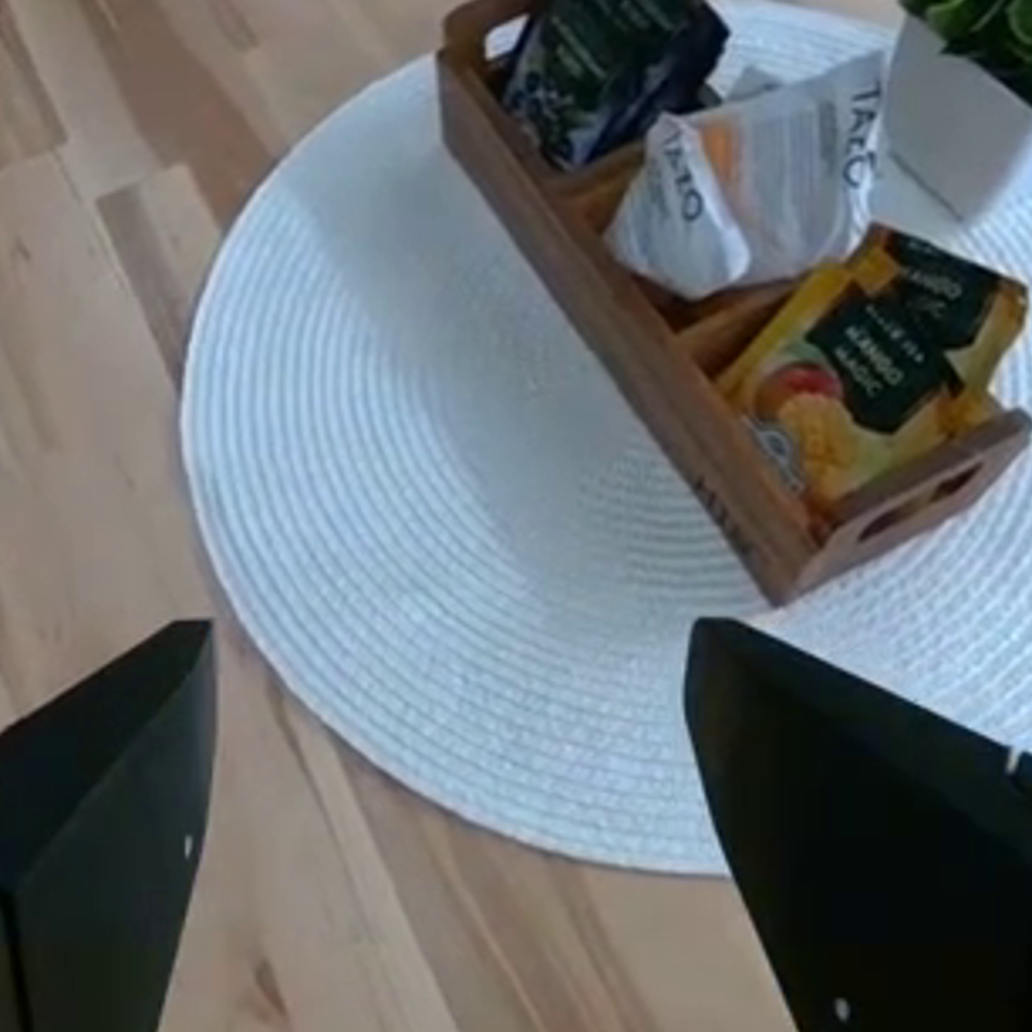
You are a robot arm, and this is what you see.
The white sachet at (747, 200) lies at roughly 37.2 cm from the camera.
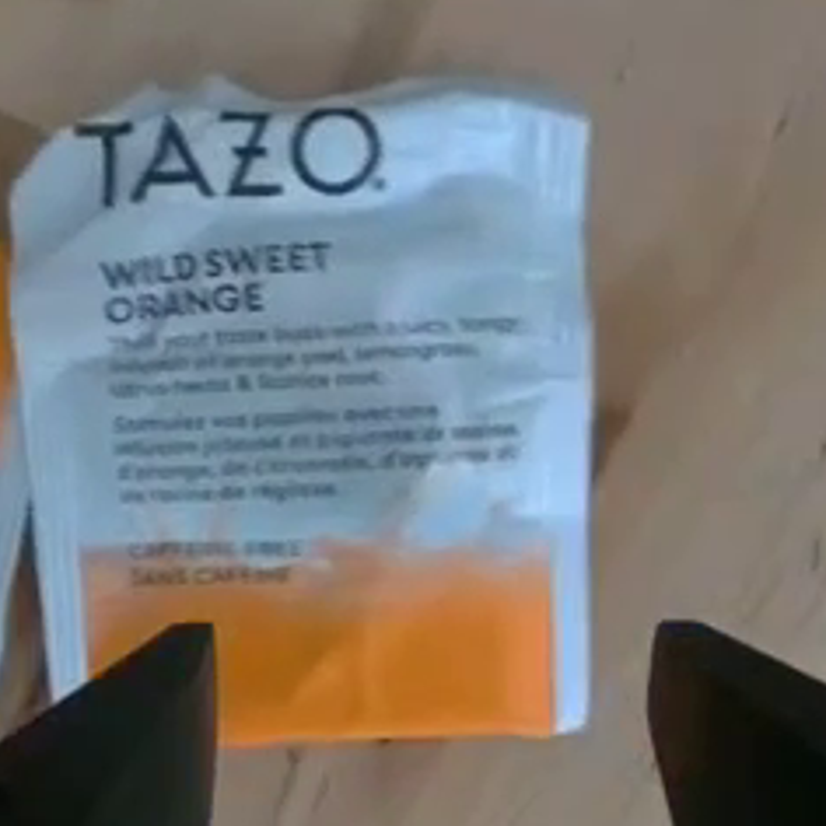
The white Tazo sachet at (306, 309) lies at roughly 14.1 cm from the camera.
